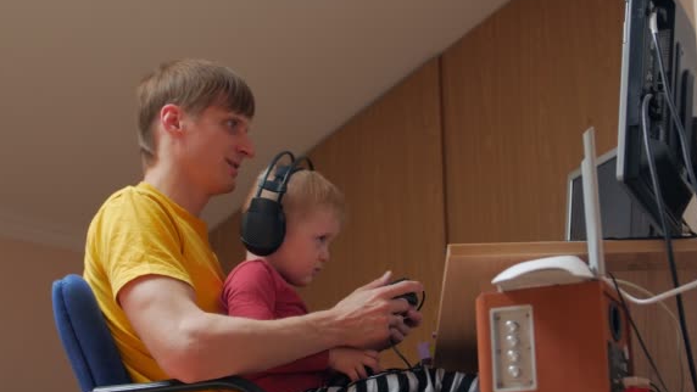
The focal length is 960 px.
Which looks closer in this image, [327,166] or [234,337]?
[234,337]

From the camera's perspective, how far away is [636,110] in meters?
1.31

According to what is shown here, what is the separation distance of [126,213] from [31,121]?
230 centimetres

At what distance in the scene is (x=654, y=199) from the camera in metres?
1.34

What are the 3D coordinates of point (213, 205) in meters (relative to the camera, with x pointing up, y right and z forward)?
(-0.04, -0.62, 4.38)

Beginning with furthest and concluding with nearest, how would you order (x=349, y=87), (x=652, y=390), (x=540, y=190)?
1. (x=349, y=87)
2. (x=540, y=190)
3. (x=652, y=390)

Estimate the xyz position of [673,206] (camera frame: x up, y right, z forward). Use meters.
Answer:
(-0.02, 0.48, 1.42)

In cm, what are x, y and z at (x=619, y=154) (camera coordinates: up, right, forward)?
(6, 37, 130)

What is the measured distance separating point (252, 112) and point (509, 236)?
5.83 ft

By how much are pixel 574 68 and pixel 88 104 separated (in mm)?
1793

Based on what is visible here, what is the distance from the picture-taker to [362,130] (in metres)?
4.08

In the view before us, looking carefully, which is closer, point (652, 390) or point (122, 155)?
point (652, 390)

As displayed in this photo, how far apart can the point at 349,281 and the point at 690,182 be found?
2.62 metres

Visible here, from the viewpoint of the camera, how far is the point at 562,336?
1.08m

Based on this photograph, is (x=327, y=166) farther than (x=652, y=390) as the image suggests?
Yes

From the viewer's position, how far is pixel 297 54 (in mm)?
3678

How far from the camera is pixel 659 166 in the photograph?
1315mm

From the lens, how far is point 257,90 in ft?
12.5

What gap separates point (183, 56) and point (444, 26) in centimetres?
100

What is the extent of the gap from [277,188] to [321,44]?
203 centimetres

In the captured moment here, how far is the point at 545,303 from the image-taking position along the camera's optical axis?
110 cm

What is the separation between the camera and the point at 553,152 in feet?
10.9

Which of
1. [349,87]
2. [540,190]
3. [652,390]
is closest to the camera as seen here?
[652,390]
